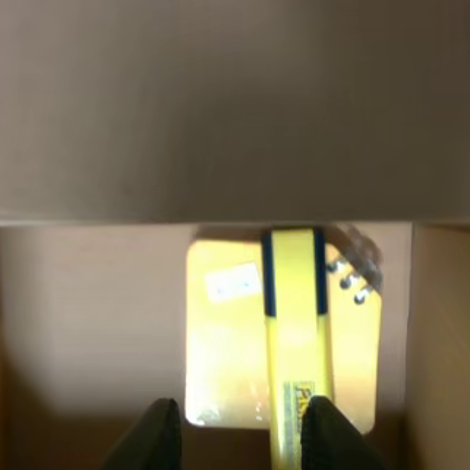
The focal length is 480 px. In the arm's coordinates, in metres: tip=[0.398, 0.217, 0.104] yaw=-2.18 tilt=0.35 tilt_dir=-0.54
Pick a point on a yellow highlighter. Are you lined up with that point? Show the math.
Yellow highlighter: pixel (293, 248)
Going straight down, the gripper lands at: (245, 328)
Offset right in the picture ≈ 0.018 m
Offset up in the picture ≈ 0.034 m
Picture right, in the arm's axes = (cos(yaw), sin(yaw)) = (cos(-2.18), sin(-2.18)) = (-0.572, -0.820)
Picture up, in the arm's axes = (-sin(yaw), cos(yaw)) = (0.820, -0.572)
Move = offset right · picture right + offset up · picture up = 0.018 · (-0.572, -0.820) + 0.034 · (0.820, -0.572) = (0.018, -0.034) m
New position = tip + move = (0.398, 0.217) + (0.018, -0.034) = (0.416, 0.183) m
Length of the move = √(0.018² + (-0.034)²) = 0.038 m
Lined up (within 0.02 m)? 0.038 ≥ 0.02, so no
